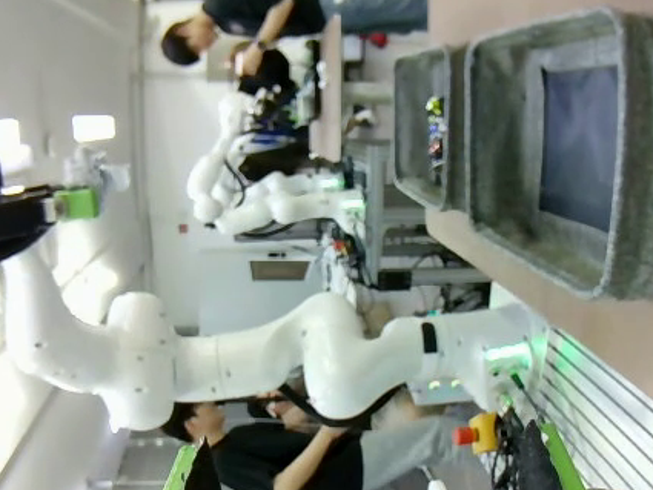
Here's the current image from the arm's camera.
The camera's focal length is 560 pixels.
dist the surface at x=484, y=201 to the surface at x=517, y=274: 4.7 inches
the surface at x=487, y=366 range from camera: 35.9 inches
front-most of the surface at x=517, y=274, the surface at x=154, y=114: The surface at x=517, y=274
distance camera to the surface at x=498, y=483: 38.2 inches
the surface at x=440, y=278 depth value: 86.9 inches
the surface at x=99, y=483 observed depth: 135.7 inches
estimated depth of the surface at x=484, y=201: 24.8 inches
